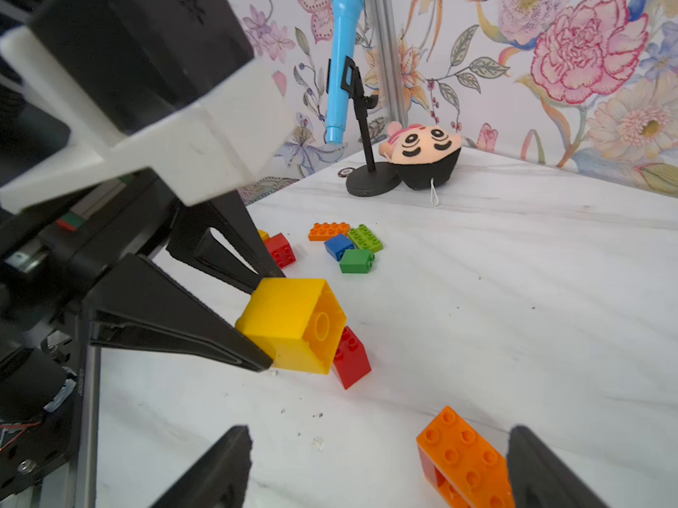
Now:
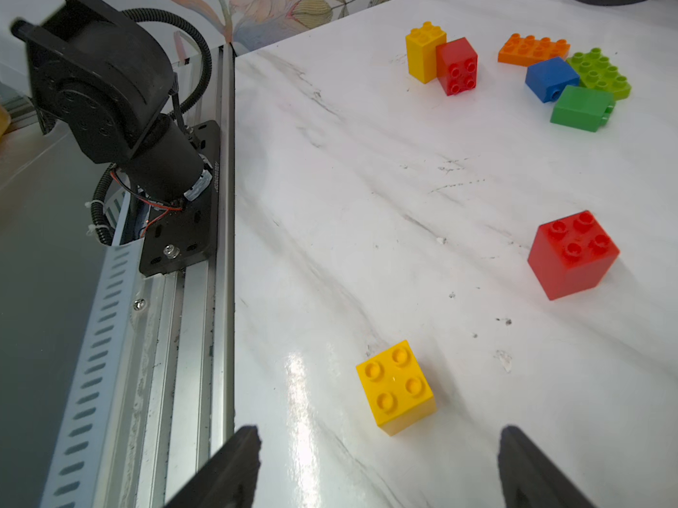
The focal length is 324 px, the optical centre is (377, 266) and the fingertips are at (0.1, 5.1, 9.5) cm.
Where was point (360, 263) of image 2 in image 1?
[213, 412]
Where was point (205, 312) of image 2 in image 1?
out of view
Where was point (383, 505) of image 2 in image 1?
out of view
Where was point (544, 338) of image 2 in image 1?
[343, 417]
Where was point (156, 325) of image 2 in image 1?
out of view
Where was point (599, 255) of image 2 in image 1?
[353, 351]
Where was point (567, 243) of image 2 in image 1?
[335, 350]
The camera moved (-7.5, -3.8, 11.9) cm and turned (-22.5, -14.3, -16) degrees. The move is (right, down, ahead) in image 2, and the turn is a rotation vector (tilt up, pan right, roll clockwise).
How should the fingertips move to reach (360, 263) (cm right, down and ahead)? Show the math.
In image 1: (213, 412)
Lens distortion: small
With the camera's turn undone = (213, 412) rotated by (22.5, 14.3, 16) degrees = (300, 239)
Parallax in x = 300 - 360 = -60 px
Pixels from centre = 300 - 377 = -77 px
Depth = (focal length × move right - pixels from centre × move ahead) / parallax = (324 × (-7.5) - (-77) × 11.9) / (-60) = (-2430 - (-916.3)) / (-60) = -1513.7 / (-60) = 25.2 cm
Right of the camera = (x - centre x) × depth / focal length = (360 - 377) × 25.2 / 324 = -1.3 cm
Down from the camera = (y - centre y) × depth / focal length = (263 - 266) × 25.2 / 324 = -0.2 cm
From the fingertips = (right, down, depth) - fingertips = (-1.3, -0.2, 25.2) - (0.1, 5.1, 9.5) = (-1.4, -5.3, 15.7) cm
Between the fingers? no
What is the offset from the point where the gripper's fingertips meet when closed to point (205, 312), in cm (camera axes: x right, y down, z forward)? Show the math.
In image 1: out of view, so can't triangulate
Estimated depth ≈ 26.2 cm
Right of the camera ≈ -13.9 cm
Down from the camera ≈ 3.5 cm
From the fingertips = (right, down, depth) - fingertips = (-13.9, 3.5, 26.2) - (0.1, 5.1, 9.5) = (-14.0, -1.6, 16.7) cm
Between the fingers? no
